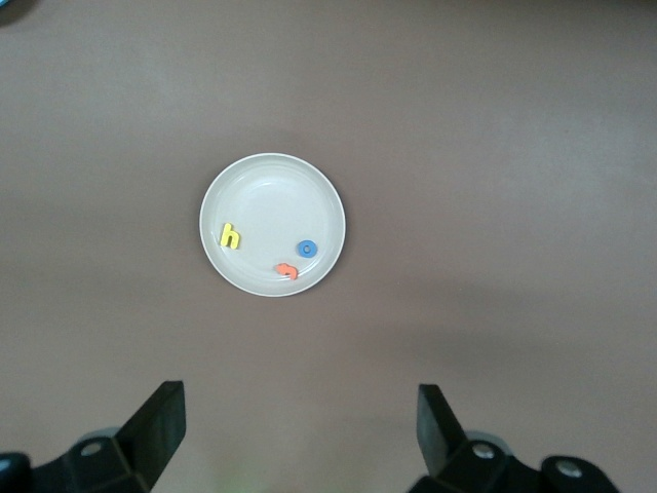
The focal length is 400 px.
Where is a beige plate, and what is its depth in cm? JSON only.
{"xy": [270, 190], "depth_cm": 55.3}
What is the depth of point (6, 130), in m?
0.540
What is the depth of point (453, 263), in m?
0.581
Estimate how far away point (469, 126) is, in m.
0.546
